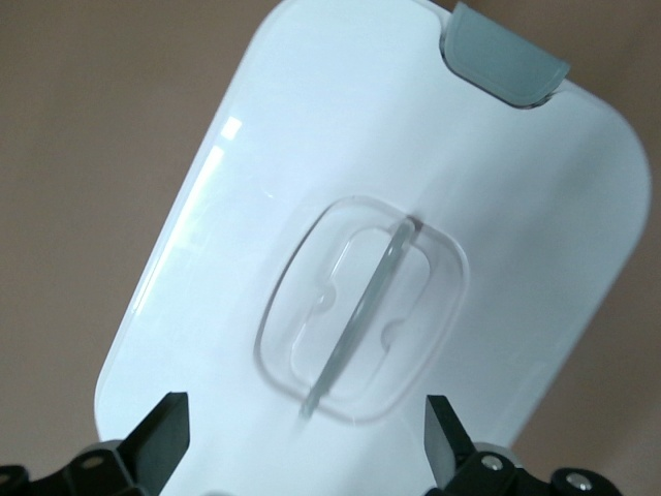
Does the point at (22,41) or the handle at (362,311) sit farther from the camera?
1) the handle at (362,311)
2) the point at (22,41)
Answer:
2
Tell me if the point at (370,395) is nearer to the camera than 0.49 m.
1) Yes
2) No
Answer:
1
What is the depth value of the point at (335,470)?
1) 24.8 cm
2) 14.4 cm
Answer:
1
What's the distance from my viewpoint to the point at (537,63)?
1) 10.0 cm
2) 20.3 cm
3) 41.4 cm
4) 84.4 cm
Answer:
2
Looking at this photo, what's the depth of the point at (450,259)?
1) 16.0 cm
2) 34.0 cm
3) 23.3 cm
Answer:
3
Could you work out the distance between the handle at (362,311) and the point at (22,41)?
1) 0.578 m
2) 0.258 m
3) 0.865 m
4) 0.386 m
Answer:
4
